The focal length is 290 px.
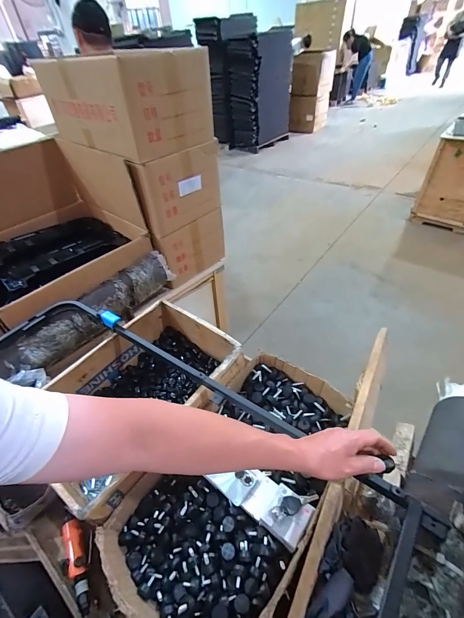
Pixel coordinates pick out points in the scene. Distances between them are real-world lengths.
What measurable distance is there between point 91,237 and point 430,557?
4.761ft

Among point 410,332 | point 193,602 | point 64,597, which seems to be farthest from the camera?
point 410,332

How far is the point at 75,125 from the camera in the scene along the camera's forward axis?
1.051 meters

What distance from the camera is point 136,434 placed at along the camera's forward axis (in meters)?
0.358

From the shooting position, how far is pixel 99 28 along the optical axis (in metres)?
1.596

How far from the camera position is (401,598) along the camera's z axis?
0.401 metres

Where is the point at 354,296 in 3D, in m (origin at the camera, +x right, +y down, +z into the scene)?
(0.898, -0.081, 2.155)

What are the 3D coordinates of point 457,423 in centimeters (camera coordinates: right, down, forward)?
(47.9, 24.6, 60.9)

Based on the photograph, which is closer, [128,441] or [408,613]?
[128,441]

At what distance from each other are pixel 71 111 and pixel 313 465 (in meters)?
1.314

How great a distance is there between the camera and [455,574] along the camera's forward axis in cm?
42.2

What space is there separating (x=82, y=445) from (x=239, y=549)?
0.436 m

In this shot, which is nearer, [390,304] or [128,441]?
[128,441]

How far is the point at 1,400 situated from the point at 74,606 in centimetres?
61.2

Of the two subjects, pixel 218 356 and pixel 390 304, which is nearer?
pixel 218 356

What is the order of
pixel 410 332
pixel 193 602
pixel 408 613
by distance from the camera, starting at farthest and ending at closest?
pixel 410 332 → pixel 193 602 → pixel 408 613

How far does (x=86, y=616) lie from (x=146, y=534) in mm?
190

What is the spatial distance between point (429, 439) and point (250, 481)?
39.3 centimetres

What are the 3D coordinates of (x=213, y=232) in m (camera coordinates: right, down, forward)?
(-0.084, -0.327, 1.283)

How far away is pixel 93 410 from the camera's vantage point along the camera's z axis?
34.3 centimetres

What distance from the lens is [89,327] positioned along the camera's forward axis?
0.932m

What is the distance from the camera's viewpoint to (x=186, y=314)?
0.894 meters

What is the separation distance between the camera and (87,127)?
100.8 cm
